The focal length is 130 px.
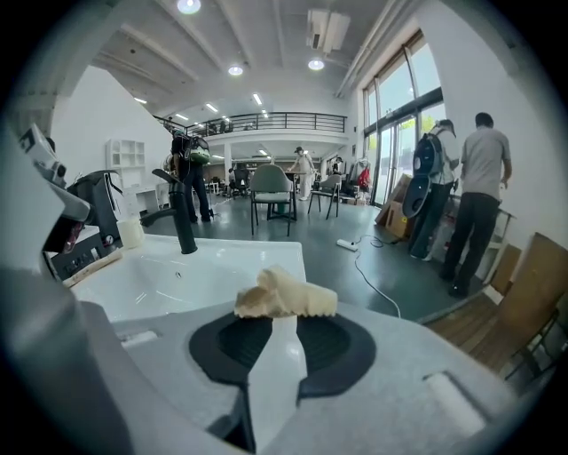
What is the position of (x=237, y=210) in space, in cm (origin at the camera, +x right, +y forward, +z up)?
(-104.9, 278.2, 39.0)

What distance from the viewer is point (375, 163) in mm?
3454

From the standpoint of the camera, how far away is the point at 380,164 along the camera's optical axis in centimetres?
330.1

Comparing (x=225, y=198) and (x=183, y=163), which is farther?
(x=225, y=198)

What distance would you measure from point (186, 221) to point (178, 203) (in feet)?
0.156

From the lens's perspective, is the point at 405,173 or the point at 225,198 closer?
the point at 405,173

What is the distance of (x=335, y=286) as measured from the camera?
83.9cm

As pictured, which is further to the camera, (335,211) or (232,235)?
(335,211)

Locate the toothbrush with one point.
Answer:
(286,297)

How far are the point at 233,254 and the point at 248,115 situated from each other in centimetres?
712.4

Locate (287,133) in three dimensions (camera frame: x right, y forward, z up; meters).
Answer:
(0.052, 4.995, 4.019)

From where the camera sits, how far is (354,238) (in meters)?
1.557

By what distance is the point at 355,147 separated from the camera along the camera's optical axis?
4.240 metres

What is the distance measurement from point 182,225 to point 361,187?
436.2 centimetres

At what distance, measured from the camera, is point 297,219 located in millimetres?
2254

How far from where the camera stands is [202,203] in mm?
1918

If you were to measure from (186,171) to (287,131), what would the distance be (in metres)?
4.943

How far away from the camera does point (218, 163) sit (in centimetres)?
600.4
